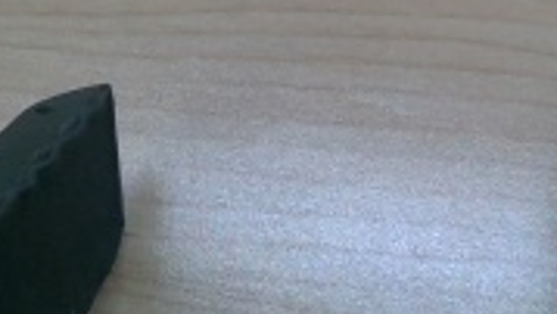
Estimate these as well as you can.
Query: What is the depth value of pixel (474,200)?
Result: It's roughly 10.7cm from the lens.
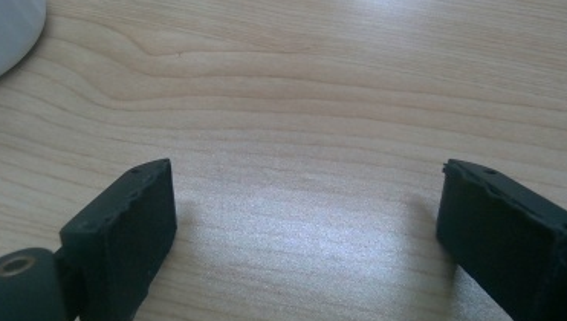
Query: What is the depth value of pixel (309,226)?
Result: It's roughly 10.5cm from the lens.
